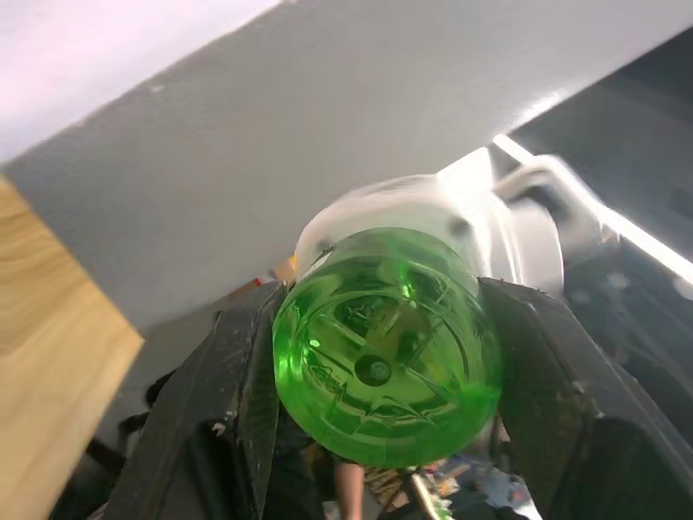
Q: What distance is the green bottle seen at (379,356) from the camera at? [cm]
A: 8.1 cm
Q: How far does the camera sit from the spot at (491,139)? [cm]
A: 81.7 cm
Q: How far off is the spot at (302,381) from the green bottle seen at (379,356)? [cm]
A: 1.6 cm
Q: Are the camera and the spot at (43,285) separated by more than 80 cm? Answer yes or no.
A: no
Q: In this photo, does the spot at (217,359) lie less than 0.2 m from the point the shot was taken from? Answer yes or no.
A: yes
